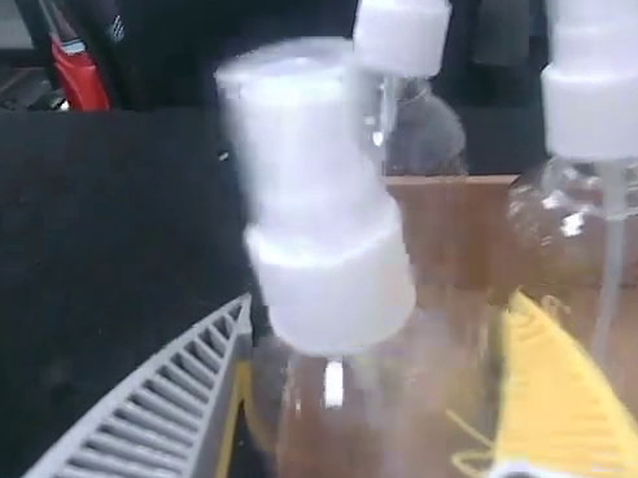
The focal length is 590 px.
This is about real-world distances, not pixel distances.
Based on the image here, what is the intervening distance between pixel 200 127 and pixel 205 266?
13.7 centimetres

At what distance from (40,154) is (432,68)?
292 millimetres

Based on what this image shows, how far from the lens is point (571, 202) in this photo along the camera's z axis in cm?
13.0

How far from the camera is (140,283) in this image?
0.891ft

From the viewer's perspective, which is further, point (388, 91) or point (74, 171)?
point (74, 171)

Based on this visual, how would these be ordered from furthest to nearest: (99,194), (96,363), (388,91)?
(99,194) → (96,363) → (388,91)

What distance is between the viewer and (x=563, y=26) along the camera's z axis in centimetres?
11.6

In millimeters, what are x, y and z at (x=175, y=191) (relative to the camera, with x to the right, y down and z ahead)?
(-79, -27, 327)

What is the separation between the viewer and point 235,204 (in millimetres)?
314

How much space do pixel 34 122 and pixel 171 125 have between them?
3.82 inches

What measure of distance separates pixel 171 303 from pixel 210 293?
1.7cm

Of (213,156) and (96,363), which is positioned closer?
(96,363)

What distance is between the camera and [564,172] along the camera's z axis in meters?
0.128

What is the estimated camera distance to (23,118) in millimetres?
404

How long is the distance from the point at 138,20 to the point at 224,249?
1.179 feet

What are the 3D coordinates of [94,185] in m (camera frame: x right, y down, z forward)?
(-0.128, -0.030, 0.338)

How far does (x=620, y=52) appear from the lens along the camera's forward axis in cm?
11.1

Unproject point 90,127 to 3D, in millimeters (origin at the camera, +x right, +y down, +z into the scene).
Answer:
(-152, -74, 391)

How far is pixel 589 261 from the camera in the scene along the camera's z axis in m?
0.135

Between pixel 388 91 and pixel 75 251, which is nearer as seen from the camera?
pixel 388 91

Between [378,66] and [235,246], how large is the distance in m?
0.147

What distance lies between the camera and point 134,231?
0.992ft

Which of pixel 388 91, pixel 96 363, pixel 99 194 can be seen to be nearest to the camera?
pixel 388 91
